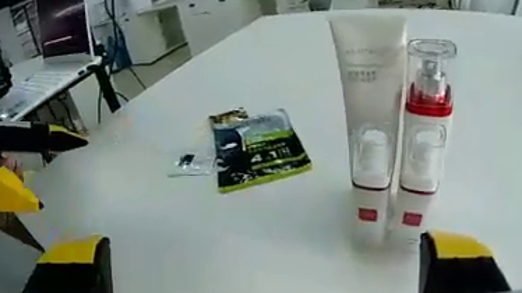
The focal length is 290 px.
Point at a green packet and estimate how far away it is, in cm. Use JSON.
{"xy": [260, 148], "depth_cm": 40.0}
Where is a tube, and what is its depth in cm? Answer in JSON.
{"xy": [369, 41], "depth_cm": 20.4}
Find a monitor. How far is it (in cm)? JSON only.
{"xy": [64, 32], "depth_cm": 58.4}
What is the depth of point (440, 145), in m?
0.164
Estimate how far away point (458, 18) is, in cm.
79.3
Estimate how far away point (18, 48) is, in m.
3.842
